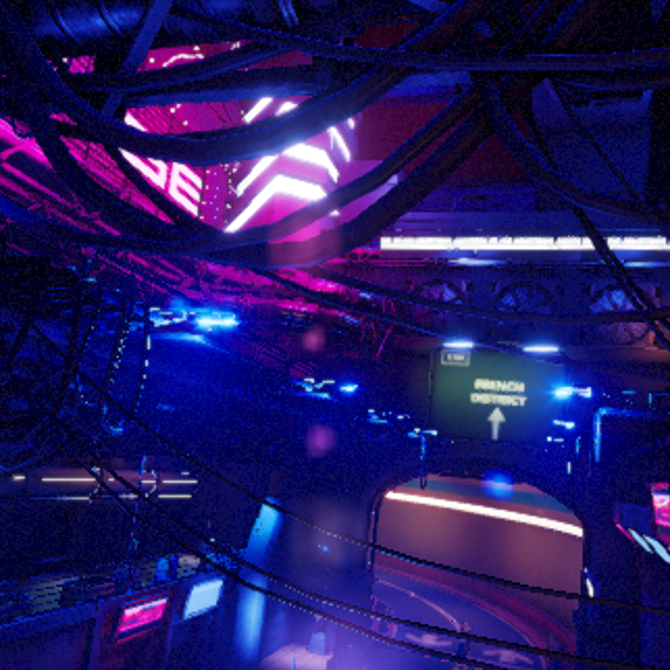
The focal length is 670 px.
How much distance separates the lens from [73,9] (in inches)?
239

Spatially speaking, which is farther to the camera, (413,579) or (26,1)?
(413,579)

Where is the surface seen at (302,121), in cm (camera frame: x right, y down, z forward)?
(-24, -151, 490)

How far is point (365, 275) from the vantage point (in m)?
45.4

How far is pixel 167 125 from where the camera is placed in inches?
1361

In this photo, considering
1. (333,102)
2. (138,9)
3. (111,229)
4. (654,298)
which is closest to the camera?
(333,102)

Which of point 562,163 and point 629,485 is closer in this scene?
point 629,485

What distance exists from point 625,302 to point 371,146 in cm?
2405

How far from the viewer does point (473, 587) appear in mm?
62073

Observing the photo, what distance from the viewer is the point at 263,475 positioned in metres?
40.5

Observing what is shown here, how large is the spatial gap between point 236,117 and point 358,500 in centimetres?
2446

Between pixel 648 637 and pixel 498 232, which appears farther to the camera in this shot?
pixel 498 232

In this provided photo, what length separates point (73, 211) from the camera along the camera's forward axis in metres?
26.0

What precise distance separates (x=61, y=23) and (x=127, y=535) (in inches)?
1309

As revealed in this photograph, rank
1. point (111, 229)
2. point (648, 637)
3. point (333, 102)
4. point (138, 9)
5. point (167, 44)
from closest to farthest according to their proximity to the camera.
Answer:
1. point (333, 102)
2. point (138, 9)
3. point (167, 44)
4. point (111, 229)
5. point (648, 637)

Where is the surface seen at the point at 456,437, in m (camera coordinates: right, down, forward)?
(6.86, 5.99, 37.69)

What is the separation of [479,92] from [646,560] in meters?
33.3

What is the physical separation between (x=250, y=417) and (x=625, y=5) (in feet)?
57.7

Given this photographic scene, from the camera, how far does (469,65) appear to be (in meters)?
4.52

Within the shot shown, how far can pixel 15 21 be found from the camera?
6.00 meters

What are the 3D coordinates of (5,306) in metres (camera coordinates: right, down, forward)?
(-5.13, -0.40, 10.23)

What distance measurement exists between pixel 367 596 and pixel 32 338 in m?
34.2

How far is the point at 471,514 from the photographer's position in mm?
65494
